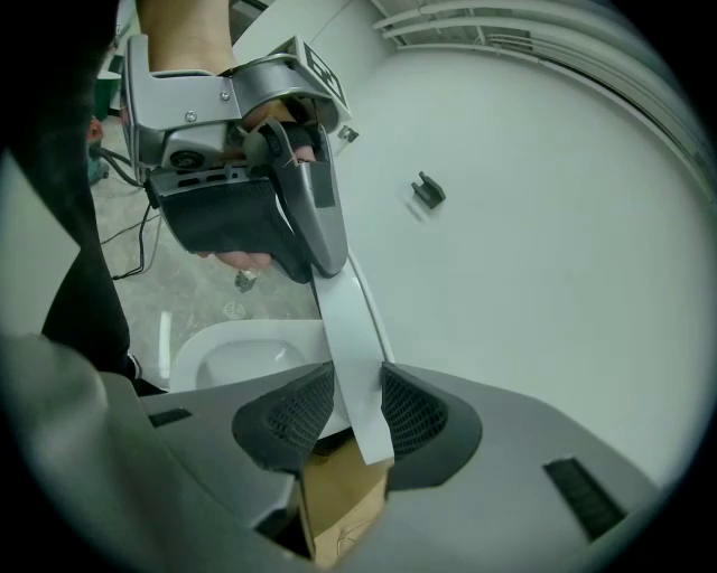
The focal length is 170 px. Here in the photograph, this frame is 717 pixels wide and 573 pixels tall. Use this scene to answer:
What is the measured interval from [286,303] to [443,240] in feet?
3.35

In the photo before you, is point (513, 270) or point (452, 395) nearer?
point (452, 395)

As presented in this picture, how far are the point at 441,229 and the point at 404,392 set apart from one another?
0.84 metres

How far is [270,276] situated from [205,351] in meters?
0.89

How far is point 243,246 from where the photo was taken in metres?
0.10

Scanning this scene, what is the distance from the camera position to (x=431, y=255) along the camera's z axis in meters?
0.78

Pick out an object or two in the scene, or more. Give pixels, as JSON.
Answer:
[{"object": "bowl", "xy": [241, 359]}]

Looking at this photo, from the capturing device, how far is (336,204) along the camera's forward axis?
0.352 feet

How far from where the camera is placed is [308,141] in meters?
0.09

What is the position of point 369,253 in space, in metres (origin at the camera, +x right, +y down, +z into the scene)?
(0.071, -0.186, 1.014)

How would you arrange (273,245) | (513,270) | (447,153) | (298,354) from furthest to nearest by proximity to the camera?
(447,153) > (513,270) > (298,354) > (273,245)

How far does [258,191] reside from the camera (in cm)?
10.5

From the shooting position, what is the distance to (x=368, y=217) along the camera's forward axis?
105.3 centimetres

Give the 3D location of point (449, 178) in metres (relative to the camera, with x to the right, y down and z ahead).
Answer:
(0.486, -0.556, 0.742)

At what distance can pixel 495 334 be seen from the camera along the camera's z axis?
56.4 centimetres

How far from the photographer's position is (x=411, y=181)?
0.88 meters

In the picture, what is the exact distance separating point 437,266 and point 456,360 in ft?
1.44
